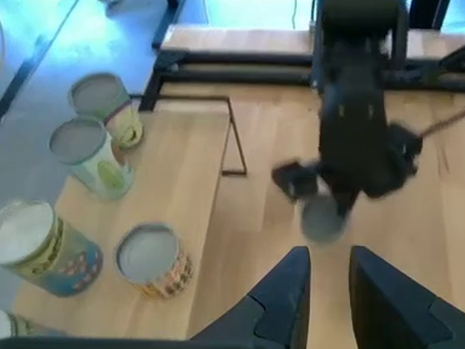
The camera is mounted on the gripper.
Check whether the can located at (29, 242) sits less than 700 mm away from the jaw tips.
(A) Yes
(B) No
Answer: A
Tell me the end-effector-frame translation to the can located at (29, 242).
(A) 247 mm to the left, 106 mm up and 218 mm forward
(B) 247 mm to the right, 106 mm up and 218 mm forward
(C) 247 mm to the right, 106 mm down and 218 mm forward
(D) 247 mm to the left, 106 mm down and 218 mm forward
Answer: D
